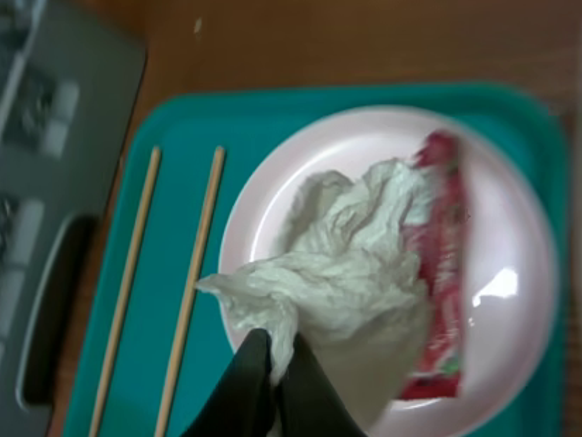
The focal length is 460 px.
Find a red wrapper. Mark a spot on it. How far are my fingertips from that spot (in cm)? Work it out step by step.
Where the fingertips would meet: pixel (272, 354), depth ≈ 9.5 cm
Red wrapper: pixel (436, 238), depth ≈ 23.5 cm
Forward = object depth - fingertip depth = 23.5 - 9.5 = 14.0 cm
Right of the fingertips ≈ 8.4 cm
Down from the fingertips ≈ -0.8 cm
Total distance = √(forward² + right² + down²) = √(14.0² + 8.4² + (-0.8)²) = 16.3 cm
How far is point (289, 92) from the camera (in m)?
0.316
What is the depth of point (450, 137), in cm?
23.8
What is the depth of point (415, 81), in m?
0.292
